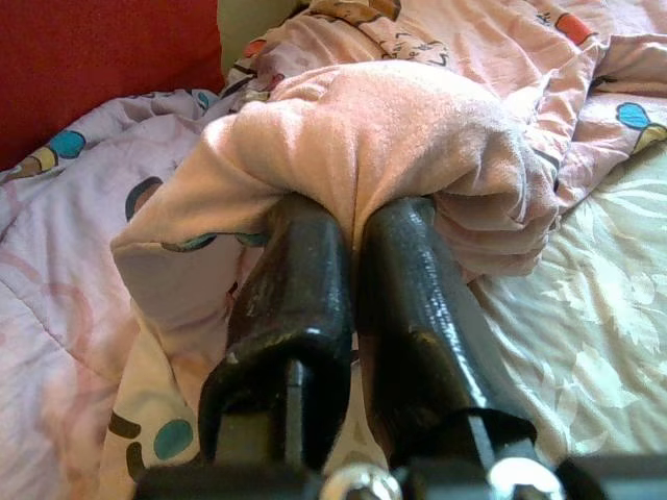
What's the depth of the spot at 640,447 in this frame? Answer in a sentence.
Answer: I'd say 327 millimeters.
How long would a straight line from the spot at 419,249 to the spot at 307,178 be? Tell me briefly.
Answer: Roughly 26 millimeters.
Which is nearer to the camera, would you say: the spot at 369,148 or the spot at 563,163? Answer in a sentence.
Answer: The nearer one is the spot at 369,148.
